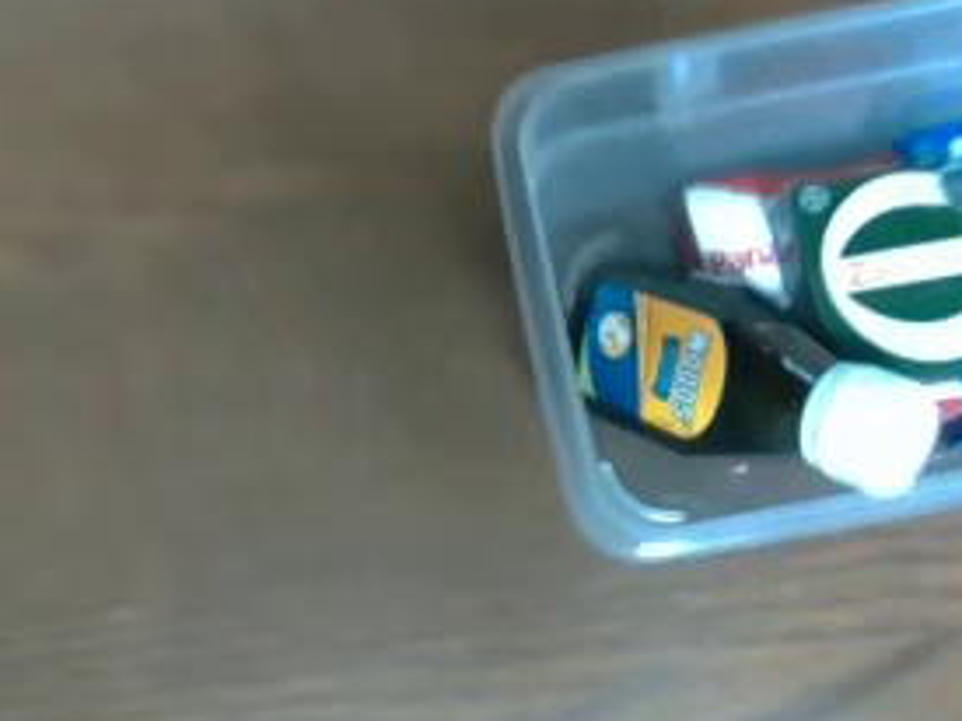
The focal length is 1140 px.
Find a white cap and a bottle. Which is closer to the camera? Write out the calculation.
White cap: at (869, 414), depth ≈ 27.9 cm
Bottle: at (704, 372), depth ≈ 31.2 cm
Compare the depths: 27.9 < 31.2
Closer to the camera: white cap
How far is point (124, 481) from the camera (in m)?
0.386
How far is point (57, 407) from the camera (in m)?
0.395
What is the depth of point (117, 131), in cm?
42.3
